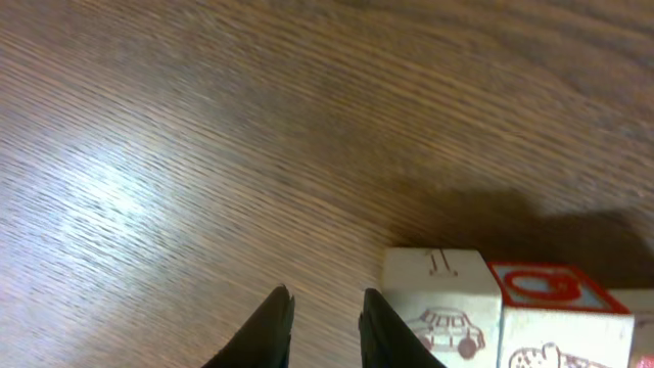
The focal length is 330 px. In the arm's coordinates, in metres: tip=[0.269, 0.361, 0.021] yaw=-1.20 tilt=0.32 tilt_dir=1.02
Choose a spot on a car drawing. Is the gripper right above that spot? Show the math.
Car drawing: at (444, 328)
Going straight down, the gripper lands at: (339, 263)
Gap right in the image ≈ 0.033 m
Gap up in the image ≈ -0.002 m
Image right, in the arm's axes = (cos(yaw), sin(yaw)) = (cos(-1.20), sin(-1.20)) = (0.362, -0.932)
Image up, in the arm's axes = (-sin(yaw), cos(yaw)) = (0.932, 0.362)
Move = gap right · image right + gap up · image up = 0.033 · (0.362, -0.932) + (-0.002) · (0.932, 0.362) = (0.010, -0.031) m
Goal = tip + move = (0.269, 0.361) + (0.010, -0.031) = (0.279, 0.330) m
Distance to move = √(0.010² + (-0.031)²) = 0.033 m
Lined up (within 0.02 m)? 0.033 ≥ 0.02, so no
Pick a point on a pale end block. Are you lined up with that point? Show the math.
Pale end block: at (637, 297)
Going straight down, the gripper lands at: (339, 263)
Gap right in the image ≈ 0.093 m
Gap up in the image ≈ -0.001 m
Image right, in the arm's axes = (cos(yaw), sin(yaw)) = (cos(-1.20), sin(-1.20)) = (0.362, -0.932)
Image up, in the arm's axes = (-sin(yaw), cos(yaw)) = (0.932, 0.362)
Move = gap right · image right + gap up · image up = 0.093 · (0.362, -0.932) + (-0.001) · (0.932, 0.362) = (0.033, -0.087) m
Goal = tip + move = (0.269, 0.361) + (0.033, -0.087) = (0.302, 0.274) m
Distance to move = √(0.033² + (-0.087)²) = 0.093 m
Lined up (within 0.02 m)? 0.093 ≥ 0.02, so no
